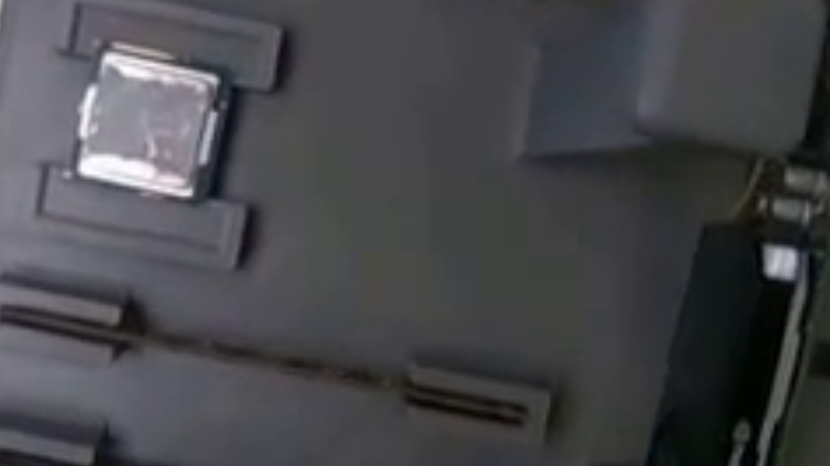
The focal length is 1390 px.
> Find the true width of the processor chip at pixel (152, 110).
3.5 centimetres
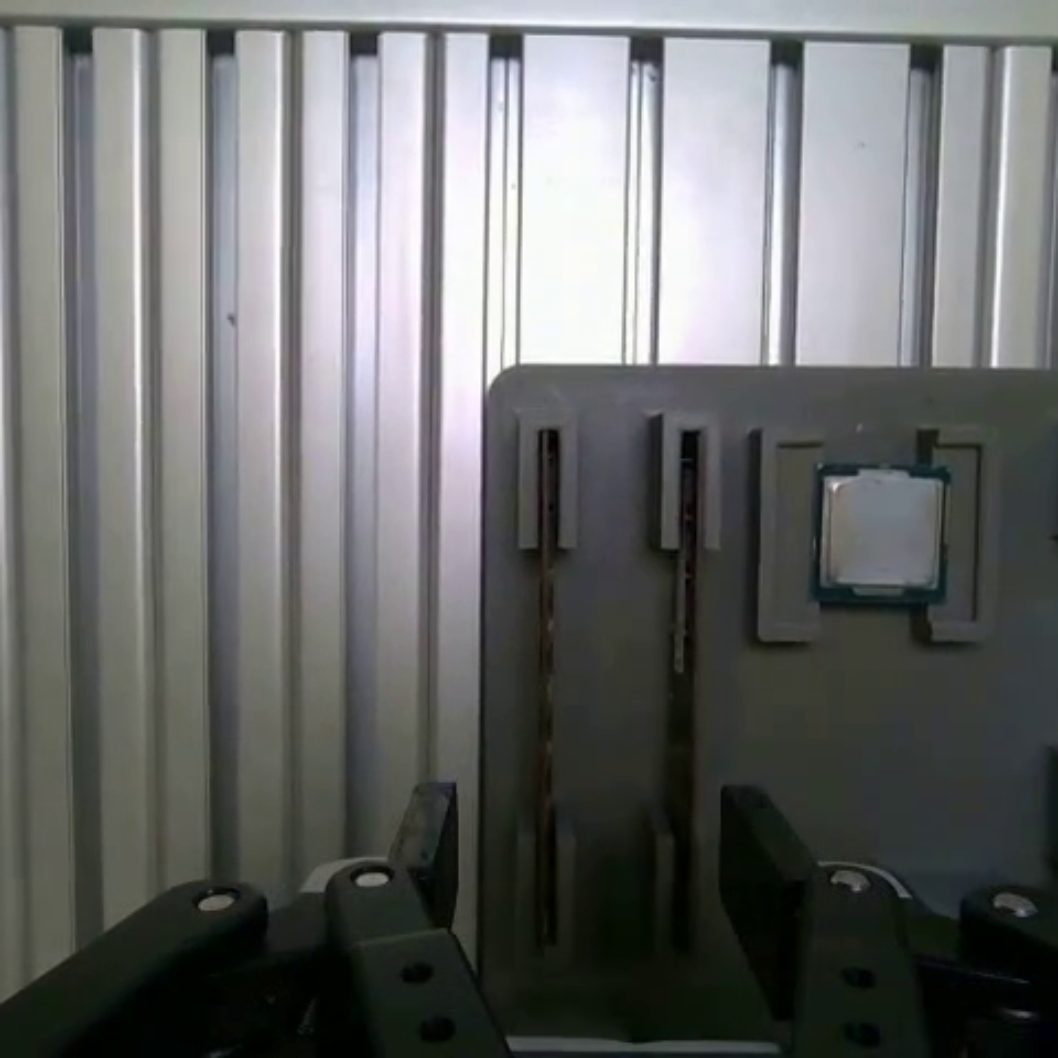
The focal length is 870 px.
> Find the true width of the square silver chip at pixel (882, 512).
3.3 centimetres
